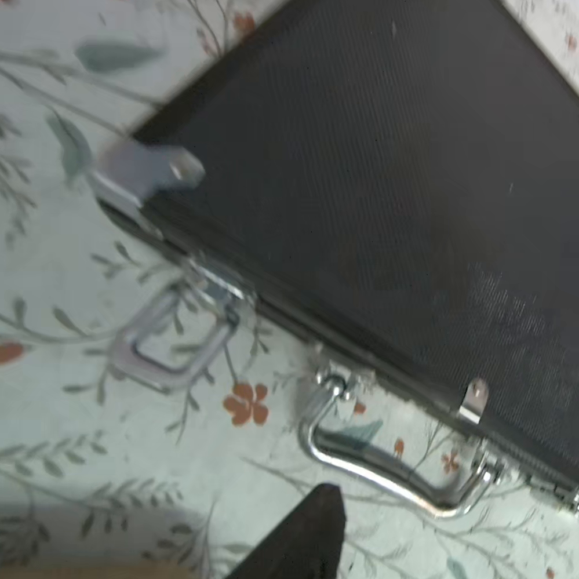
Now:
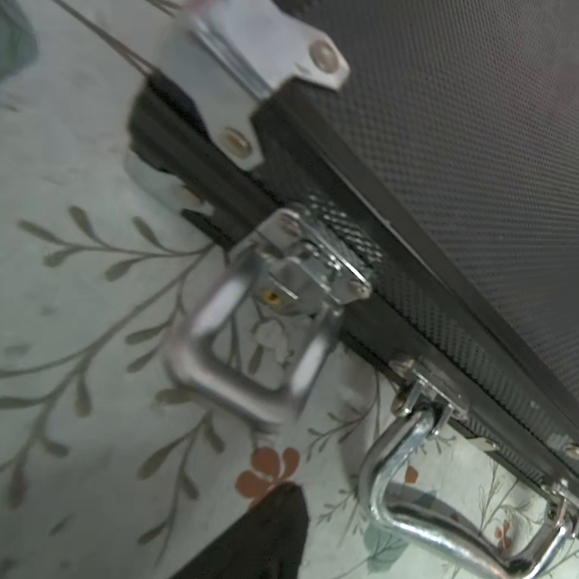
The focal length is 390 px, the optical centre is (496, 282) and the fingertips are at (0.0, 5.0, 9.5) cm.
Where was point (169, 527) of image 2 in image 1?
[182, 424]
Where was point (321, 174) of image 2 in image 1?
[198, 238]
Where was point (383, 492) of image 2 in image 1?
[311, 437]
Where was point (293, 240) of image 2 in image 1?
[195, 274]
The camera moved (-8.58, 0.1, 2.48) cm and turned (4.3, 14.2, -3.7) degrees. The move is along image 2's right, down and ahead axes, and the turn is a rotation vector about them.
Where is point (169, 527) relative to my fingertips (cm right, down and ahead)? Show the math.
In image 1: (182, 424)
Lens distortion: small
Corrected for the turn = (182, 424) rotated by (-4.3, -14.2, 3.7) degrees = (-54, 476)
Disparity in x = -54 - 169 = -223 px
Pixels from centre = -54 - 496 = -550 px
Depth = (focal length * move right - pixels from centre * move ahead) / disparity = (390 * (-8.58) - (-550) * 2.48) / (-223) = (-3346.2 - (-1364)) / (-223) = -1982.2 / (-223) = 8.9 cm
Right of the camera ≈ -7.5 cm
Down from the camera ≈ 5.3 cm
Offset = (right, down, depth) - fingertips = (-7.5, 5.3, 8.9) - (0.0, 5.0, 9.5) = (-7.5, 0.3, -0.6) cm
Between the fingers? no
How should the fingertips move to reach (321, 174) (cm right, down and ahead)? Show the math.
In image 1: (198, 238)
Lens distortion: small
Corrected for the turn = (198, 238) rotated by (-4.3, -14.2, 3.7) degrees = (12, 232)
Disparity in x = 12 - 321 = -309 px
Pixels from centre = 12 - 496 = -484 px
Depth = (focal length * move right - pixels from centre * move ahead) / disparity = (390 * (-8.58) - (-484) * 2.48) / (-309) = (-3346.2 - (-1200.32)) / (-309) = -2145.88 / (-309) = 6.9 cm
Right of the camera = (x - centre x) * depth / focal length = (321 - 496) * 6.9 / 390 = -3.1 cm
Down from the camera = (y - centre y) * depth / focal length = (174 - 282) * 6.9 / 390 = -1.9 cm
Offset = (right, down, depth) - fingertips = (-3.1, -1.9, 6.9) - (0.0, 5.0, 9.5) = (-3.1, -6.9, -2.6) cm
Between the fingers? no
